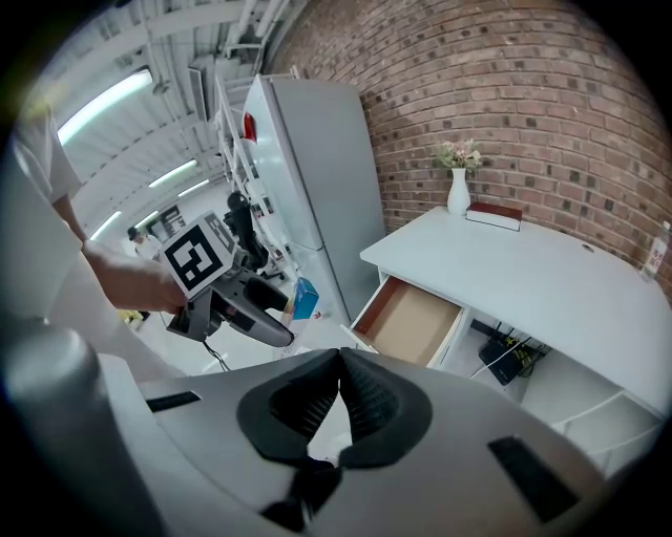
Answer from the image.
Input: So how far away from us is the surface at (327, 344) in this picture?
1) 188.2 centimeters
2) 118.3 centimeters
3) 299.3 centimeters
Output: 2
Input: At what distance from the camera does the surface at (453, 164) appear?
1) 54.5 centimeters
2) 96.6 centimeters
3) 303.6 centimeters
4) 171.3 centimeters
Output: 1
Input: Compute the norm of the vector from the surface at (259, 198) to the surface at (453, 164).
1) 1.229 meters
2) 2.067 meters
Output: 1
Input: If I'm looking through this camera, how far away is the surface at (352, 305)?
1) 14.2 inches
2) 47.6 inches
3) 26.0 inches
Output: 2
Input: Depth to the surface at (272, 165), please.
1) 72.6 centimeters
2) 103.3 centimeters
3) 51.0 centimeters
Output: 1
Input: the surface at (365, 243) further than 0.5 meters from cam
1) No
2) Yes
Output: 2
